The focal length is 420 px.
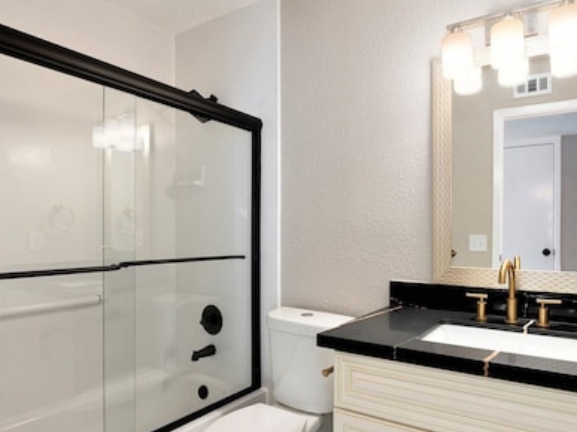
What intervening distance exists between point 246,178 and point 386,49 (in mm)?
916

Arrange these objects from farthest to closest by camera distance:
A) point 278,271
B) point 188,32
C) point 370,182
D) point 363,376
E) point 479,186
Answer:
point 188,32, point 278,271, point 370,182, point 479,186, point 363,376

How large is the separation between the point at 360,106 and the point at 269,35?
0.70 m

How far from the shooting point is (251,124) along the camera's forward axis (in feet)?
7.16

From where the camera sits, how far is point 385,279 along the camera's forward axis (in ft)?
5.74

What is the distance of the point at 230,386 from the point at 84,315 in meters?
0.76

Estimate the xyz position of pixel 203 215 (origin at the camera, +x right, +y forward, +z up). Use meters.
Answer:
(-0.40, 2.18, 0.00)

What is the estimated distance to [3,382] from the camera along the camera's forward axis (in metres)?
1.97

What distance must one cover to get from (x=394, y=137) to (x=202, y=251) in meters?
1.08

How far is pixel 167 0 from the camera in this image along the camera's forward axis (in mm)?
2335

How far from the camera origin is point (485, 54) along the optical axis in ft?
4.91

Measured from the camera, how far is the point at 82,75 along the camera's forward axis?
5.30 ft

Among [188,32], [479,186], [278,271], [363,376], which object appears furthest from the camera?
[188,32]

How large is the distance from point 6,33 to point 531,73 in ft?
5.44

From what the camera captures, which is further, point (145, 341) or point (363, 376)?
point (145, 341)

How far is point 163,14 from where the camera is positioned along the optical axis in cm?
246

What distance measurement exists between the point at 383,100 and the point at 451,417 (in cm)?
127

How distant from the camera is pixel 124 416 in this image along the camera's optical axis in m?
1.78

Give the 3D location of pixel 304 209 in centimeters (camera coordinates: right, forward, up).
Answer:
(9, 204, 3)

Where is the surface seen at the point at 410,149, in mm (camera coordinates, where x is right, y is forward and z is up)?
(510, 1692, 273)

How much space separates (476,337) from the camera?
132 cm

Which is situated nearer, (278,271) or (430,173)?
(430,173)

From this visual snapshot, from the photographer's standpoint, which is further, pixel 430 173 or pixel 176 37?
pixel 176 37
